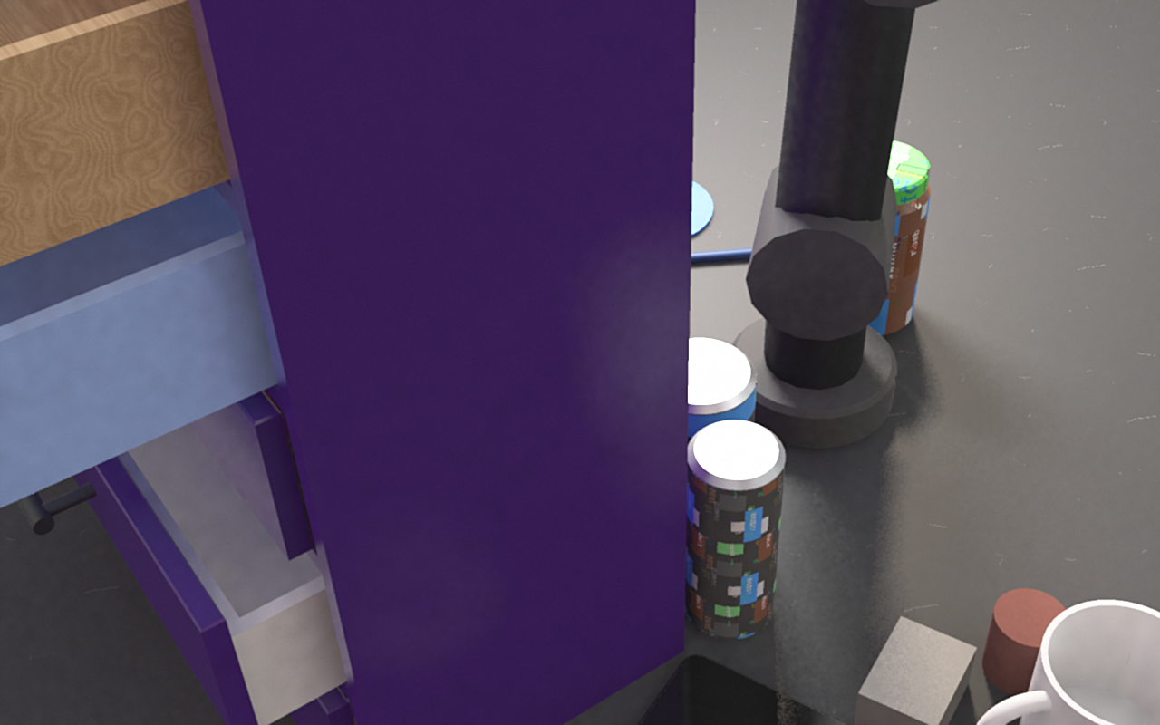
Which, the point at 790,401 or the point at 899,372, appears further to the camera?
the point at 899,372

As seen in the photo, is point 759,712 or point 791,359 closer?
point 759,712

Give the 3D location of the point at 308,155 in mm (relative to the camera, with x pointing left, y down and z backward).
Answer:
(95, -72, -507)

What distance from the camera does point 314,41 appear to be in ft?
1.588

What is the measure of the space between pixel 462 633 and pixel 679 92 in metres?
0.286

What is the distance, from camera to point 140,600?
0.892 metres

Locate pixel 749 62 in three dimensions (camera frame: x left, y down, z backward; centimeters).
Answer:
(-15.8, -27.8, -135.3)

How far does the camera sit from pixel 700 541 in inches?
31.69

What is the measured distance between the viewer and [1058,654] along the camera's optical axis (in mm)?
787

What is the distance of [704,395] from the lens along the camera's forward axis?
2.734 ft

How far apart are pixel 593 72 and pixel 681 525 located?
29.4 cm

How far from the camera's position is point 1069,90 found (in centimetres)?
129.7

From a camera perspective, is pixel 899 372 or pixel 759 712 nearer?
pixel 759 712

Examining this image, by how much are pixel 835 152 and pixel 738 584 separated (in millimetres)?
254

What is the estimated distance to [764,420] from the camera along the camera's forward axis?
0.966 m

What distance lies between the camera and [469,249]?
577mm

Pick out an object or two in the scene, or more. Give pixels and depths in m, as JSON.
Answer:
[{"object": "can", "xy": [732, 528], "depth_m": 0.785}]

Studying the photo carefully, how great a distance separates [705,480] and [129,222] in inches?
12.55
